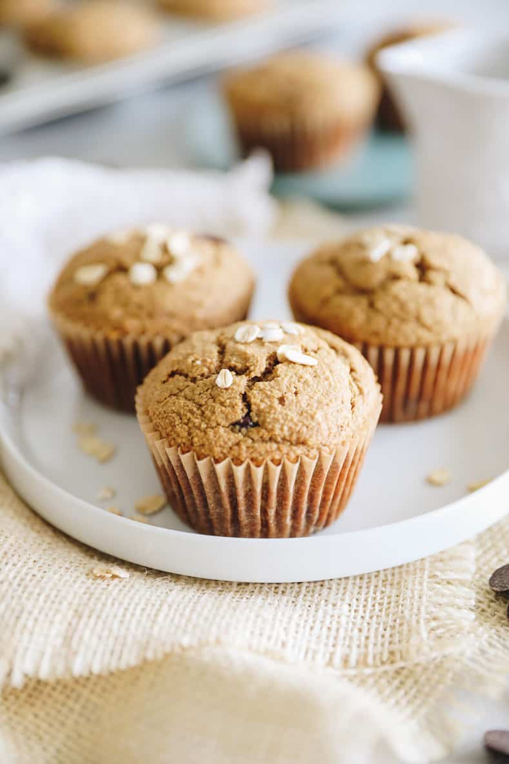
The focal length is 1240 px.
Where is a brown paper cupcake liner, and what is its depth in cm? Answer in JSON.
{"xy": [255, 488], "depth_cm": 36.0}
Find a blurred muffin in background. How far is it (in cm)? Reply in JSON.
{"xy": [302, 107], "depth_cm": 58.6}
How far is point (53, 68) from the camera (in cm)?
64.6
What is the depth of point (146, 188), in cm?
51.4
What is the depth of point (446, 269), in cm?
40.5
